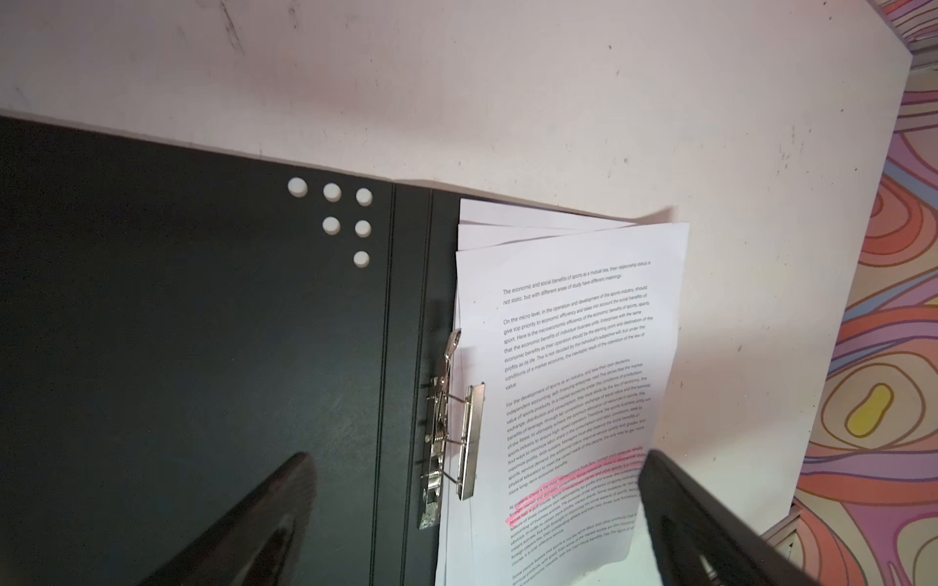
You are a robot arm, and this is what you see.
Operator: How far do I need to slide sideways to line up with the metal spine clip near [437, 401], in inches?
Robot: 0.7 in left
Operator: how far forward along the gripper's pointing direction is the metal spine clip relative to the finger tips
Measure in inches.
Robot: around 3.5 in
